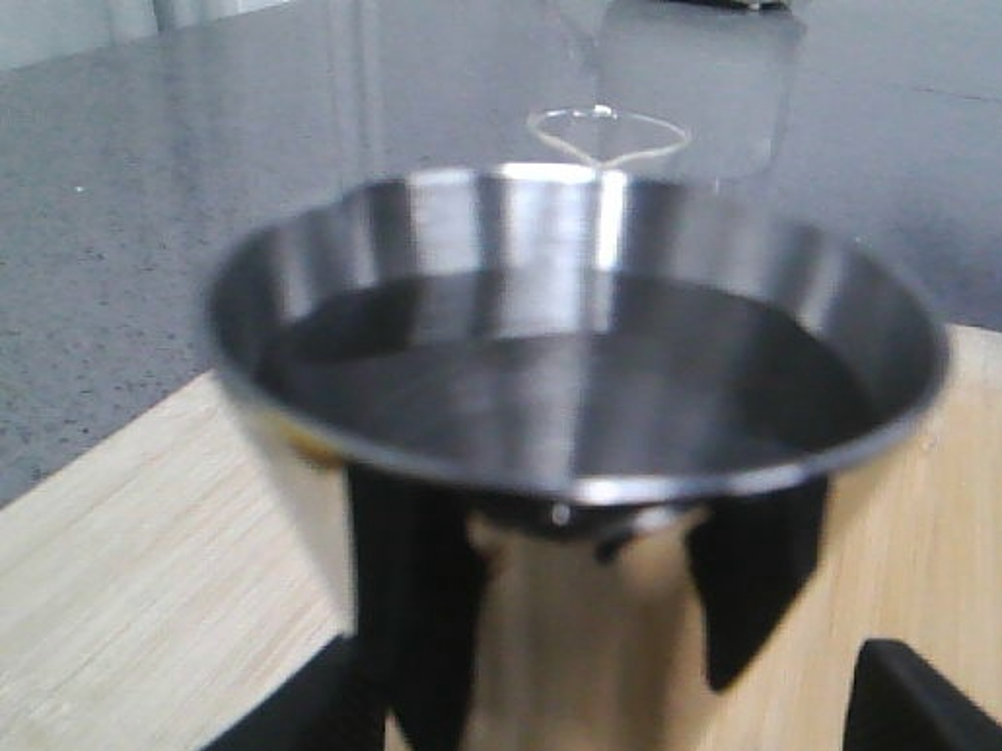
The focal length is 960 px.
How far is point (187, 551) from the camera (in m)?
0.208
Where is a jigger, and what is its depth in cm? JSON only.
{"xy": [555, 407], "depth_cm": 8.2}
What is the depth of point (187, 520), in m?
0.216
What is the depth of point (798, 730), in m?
0.180
